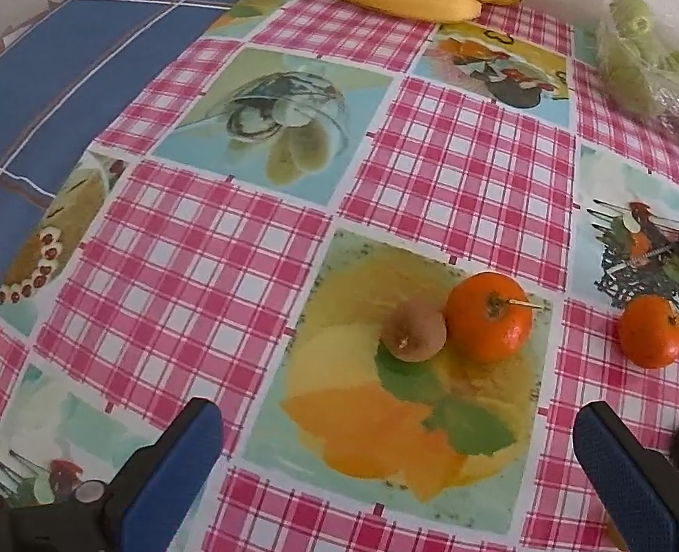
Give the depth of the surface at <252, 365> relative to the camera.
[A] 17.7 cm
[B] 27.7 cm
[A] 17.7 cm
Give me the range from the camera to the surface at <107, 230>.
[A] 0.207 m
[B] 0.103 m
[A] 0.207 m
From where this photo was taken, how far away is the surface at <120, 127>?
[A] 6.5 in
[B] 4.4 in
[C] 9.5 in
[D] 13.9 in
[C] 9.5 in
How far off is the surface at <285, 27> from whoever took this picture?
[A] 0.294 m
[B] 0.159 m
[A] 0.294 m
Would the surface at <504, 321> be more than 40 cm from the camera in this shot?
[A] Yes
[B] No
[B] No
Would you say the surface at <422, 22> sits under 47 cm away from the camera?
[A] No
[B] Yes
[B] Yes
